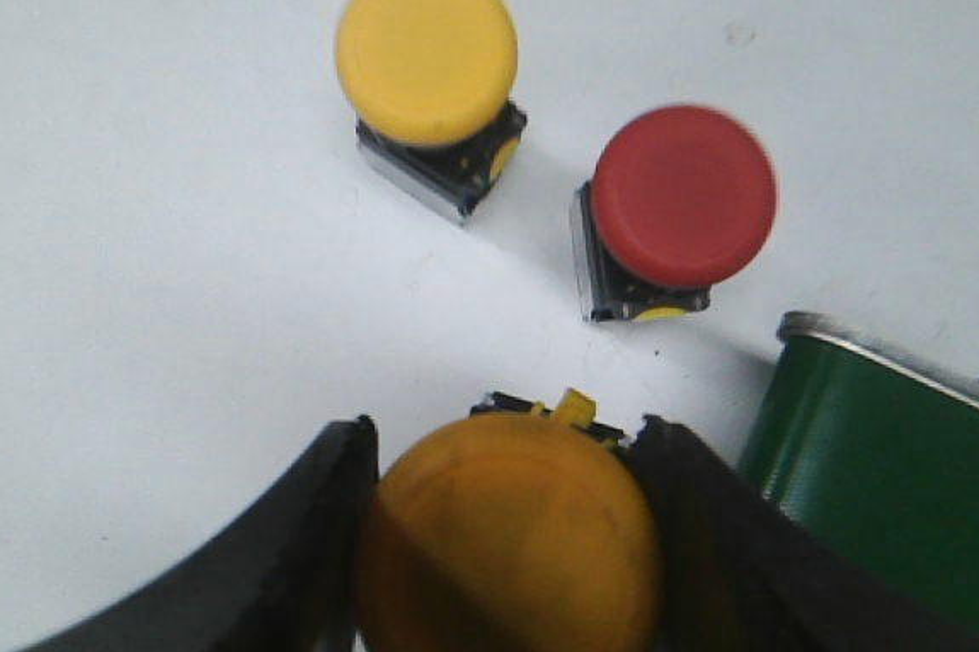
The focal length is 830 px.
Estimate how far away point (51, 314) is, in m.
0.241
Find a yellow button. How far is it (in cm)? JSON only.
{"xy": [426, 34], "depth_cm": 17.6}
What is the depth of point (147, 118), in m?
0.250
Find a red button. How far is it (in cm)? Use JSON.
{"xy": [683, 188], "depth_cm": 17.4}
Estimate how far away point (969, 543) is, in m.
0.170
